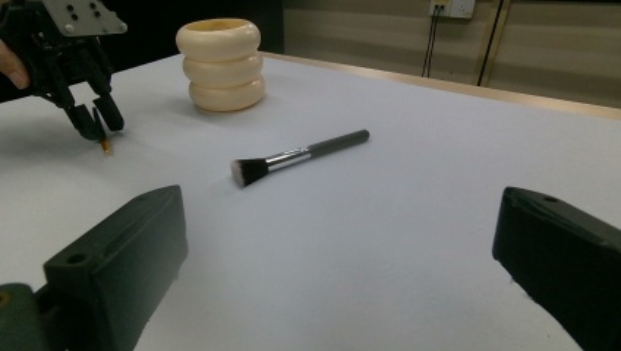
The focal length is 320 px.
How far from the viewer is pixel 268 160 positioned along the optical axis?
29.4 centimetres

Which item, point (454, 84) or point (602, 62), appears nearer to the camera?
point (454, 84)

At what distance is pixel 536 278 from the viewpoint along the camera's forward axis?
0.07 metres

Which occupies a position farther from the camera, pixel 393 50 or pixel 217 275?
pixel 393 50

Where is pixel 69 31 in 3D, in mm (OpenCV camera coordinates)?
(-221, -132, 290)

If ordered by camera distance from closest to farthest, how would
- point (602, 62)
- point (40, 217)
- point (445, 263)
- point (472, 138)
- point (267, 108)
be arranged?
point (445, 263)
point (40, 217)
point (472, 138)
point (267, 108)
point (602, 62)

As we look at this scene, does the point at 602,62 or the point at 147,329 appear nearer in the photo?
the point at 147,329

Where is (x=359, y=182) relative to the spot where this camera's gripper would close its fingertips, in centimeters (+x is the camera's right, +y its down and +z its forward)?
(3.5, 0.0, 17.0)

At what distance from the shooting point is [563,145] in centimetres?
31.9

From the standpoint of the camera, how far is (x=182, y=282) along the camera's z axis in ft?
0.67

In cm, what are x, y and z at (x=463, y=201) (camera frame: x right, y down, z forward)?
(12.4, 2.1, 25.6)

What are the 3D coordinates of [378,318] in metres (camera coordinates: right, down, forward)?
(0.038, 0.081, 0.178)

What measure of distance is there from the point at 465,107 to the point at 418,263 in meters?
0.27

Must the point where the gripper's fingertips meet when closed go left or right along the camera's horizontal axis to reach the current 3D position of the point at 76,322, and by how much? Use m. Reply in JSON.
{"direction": "left", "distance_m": 0.050}

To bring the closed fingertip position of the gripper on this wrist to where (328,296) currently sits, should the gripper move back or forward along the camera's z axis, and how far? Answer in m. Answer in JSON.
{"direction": "forward", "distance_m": 0.079}

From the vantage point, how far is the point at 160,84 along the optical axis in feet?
1.69

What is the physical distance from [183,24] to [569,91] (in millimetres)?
1467

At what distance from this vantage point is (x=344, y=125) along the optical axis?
372 mm

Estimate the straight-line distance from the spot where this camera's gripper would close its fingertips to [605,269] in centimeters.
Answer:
7.1

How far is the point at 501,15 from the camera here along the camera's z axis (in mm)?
1243

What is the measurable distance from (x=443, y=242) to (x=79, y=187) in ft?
1.03

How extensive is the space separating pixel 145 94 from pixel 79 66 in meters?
0.15

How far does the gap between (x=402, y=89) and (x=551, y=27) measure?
45.29 inches

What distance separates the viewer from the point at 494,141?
331 millimetres

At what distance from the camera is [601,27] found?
1.12 meters

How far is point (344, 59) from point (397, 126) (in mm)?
1384

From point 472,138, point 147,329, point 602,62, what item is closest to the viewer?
point 147,329
